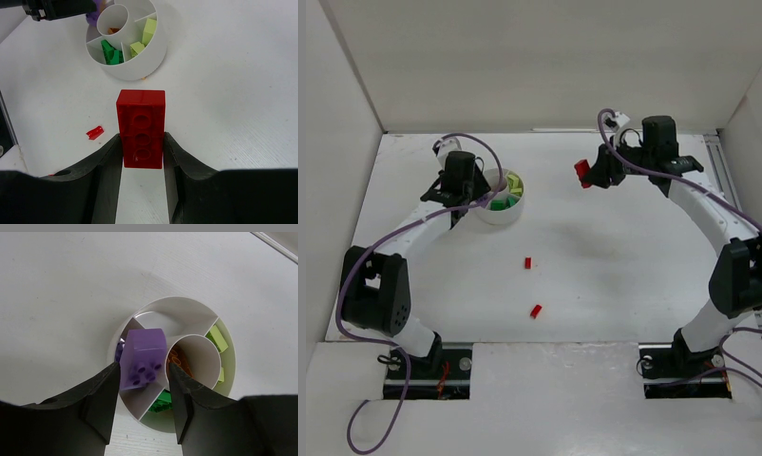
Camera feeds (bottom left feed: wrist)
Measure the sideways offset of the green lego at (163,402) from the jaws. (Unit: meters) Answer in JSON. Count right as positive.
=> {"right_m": 0.020}
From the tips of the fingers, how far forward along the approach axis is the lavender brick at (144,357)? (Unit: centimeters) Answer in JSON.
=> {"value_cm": 0.6}
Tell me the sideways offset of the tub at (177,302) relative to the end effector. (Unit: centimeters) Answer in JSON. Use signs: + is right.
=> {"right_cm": 3.7}
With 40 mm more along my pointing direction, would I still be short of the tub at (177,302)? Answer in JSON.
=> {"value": true}
